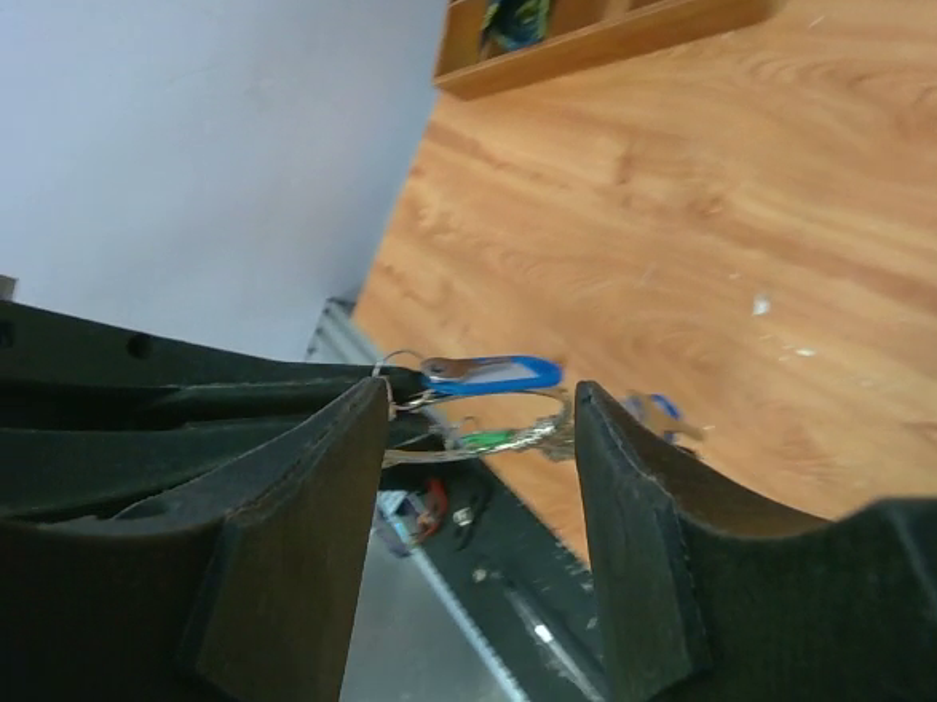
the blue-tagged key at x=481, y=375 distance along gripper axis ... 0.031 metres
